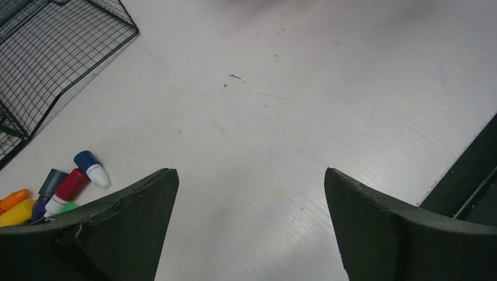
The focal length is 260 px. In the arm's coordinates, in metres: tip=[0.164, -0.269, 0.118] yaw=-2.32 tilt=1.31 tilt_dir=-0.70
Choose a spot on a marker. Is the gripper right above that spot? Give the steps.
Marker: pixel (87, 162)
Where the gripper would land: (271, 207)
Gap right in the picture ≈ -0.204 m
Gap up in the picture ≈ 0.053 m
Picture right, in the arm's axes = (cos(yaw), sin(yaw)) = (cos(-2.32), sin(-2.32)) = (-0.681, -0.732)
Picture up, in the arm's axes = (-sin(yaw), cos(yaw)) = (0.732, -0.681)
Move = gap right * picture right + gap up * picture up = -0.204 * (-0.681, -0.732) + 0.053 * (0.732, -0.681) = (0.178, 0.113) m
Target = tip + move = (0.164, -0.269) + (0.178, 0.113) = (0.342, -0.156) m
Length of the move = sqrt(0.178^2 + 0.113^2) = 0.211 m
Lined up (within 0.02 m)? 0.211 >= 0.02, so no
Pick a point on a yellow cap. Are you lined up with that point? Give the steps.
Yellow cap: pixel (16, 216)
Where the gripper would land: (271, 207)
Gap right in the picture ≈ -0.280 m
Gap up in the picture ≈ -0.003 m
Picture right, in the arm's axes = (cos(yaw), sin(yaw)) = (cos(-2.32), sin(-2.32)) = (-0.681, -0.732)
Picture up, in the arm's axes = (-sin(yaw), cos(yaw)) = (0.732, -0.681)
Move = gap right * picture right + gap up * picture up = -0.280 * (-0.681, -0.732) + (-0.003) * (0.732, -0.681) = (0.188, 0.207) m
Target = tip + move = (0.164, -0.269) + (0.188, 0.207) = (0.352, -0.062) m
Length of the move = sqrt(0.188^2 + 0.207^2) = 0.280 m
Lined up (within 0.02 m)? 0.280 >= 0.02, so no
